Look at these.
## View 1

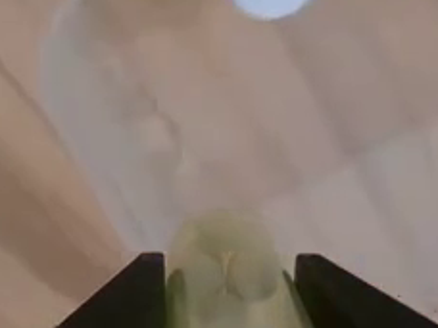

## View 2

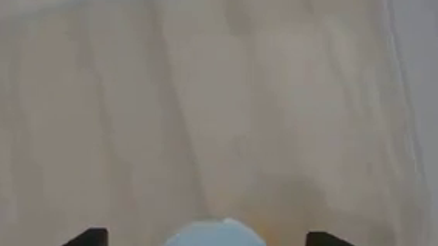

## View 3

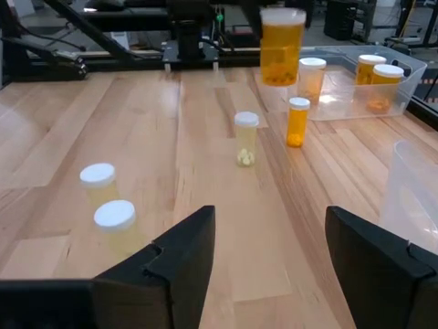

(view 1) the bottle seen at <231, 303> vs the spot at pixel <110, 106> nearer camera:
the bottle seen at <231, 303>
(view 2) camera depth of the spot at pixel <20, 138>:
19 centimeters
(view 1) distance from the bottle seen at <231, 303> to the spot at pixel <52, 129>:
17 centimeters
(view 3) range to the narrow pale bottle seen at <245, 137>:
34 centimeters
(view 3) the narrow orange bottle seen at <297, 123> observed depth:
38 centimeters
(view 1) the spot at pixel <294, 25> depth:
25 centimeters
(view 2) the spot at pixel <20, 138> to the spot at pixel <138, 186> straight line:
5 centimeters
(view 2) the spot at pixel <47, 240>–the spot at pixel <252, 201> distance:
8 centimeters
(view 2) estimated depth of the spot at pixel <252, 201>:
17 centimeters
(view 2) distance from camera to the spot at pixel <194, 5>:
19 centimeters
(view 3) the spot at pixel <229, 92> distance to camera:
58 centimeters
